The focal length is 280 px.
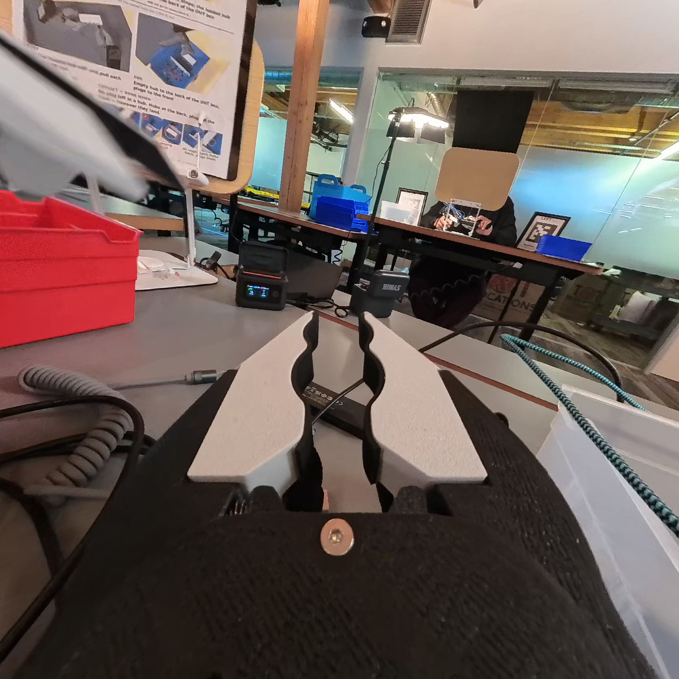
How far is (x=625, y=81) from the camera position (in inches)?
98.74

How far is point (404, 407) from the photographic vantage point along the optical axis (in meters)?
0.081

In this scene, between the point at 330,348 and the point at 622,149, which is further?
the point at 622,149

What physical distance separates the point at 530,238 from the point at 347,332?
93.97 inches

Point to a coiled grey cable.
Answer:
(88, 444)

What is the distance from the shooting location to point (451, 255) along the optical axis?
1.516 metres

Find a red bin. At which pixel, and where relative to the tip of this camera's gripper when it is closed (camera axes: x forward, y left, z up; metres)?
[66,279], offset (0.100, 0.243, 0.040)

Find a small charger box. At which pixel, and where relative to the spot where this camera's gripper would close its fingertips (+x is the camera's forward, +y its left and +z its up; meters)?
(261, 290), offset (0.278, 0.117, 0.061)

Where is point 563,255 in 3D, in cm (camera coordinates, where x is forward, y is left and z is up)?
(154.6, -121.6, 45.6)

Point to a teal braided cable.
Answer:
[587, 422]

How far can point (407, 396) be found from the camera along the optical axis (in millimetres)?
84

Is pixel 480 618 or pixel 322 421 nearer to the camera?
pixel 480 618

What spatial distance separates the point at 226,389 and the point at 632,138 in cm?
434.3

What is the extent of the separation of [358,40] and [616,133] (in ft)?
9.528

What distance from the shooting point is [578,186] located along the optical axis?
9.545 feet

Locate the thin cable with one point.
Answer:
[341, 398]

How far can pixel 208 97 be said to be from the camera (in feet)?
1.386

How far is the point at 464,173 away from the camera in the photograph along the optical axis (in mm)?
1370

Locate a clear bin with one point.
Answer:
[606, 488]

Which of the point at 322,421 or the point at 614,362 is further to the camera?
the point at 614,362

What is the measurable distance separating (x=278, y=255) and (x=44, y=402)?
34.7 centimetres

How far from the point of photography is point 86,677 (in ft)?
0.121

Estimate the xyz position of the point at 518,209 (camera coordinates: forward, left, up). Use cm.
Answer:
(318.5, -199.9, 145.7)
